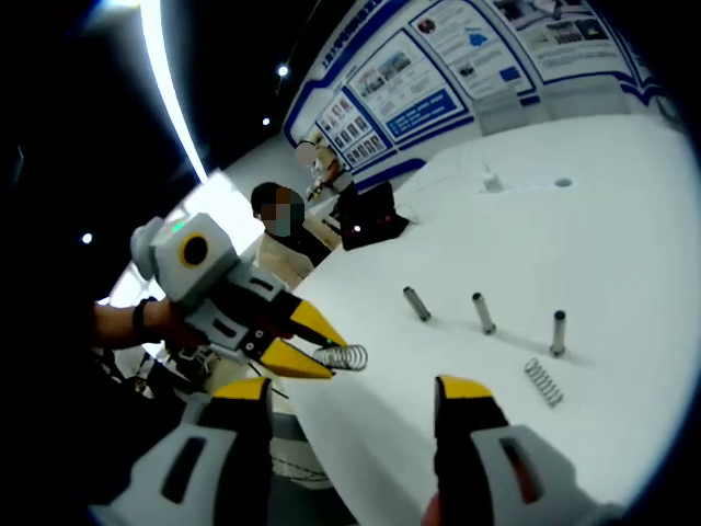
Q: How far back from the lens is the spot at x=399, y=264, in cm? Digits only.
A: 45.6
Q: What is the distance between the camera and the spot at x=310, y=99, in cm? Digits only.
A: 276.3
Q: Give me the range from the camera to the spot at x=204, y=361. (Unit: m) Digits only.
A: 2.919
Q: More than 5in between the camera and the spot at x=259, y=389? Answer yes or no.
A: no
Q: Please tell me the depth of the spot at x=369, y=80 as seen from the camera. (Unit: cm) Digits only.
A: 195.3
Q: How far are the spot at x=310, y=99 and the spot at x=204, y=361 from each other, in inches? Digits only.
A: 175.0
